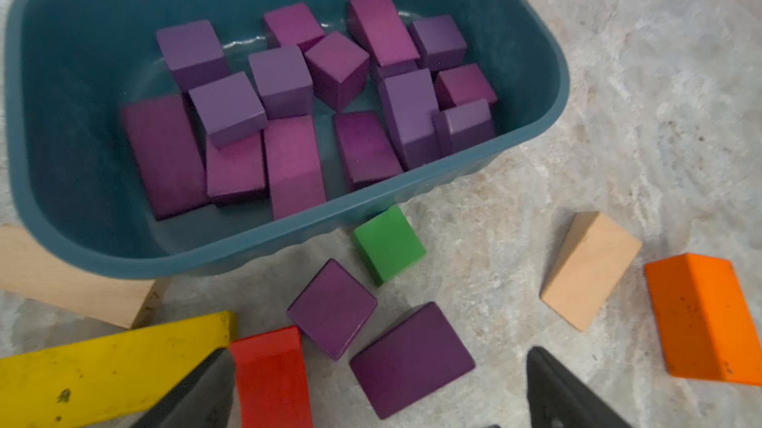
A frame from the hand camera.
(1) Which way, right or left, should the yellow bar be pushed, as seen from the camera, to bring it to the middle of the picture?
Solution: Right
(2) If a robot that mixes up left and right were told to grab the one on the left in this view, which of the yellow bar or the green cube located at 386,239 would it grab?
Solution: The green cube
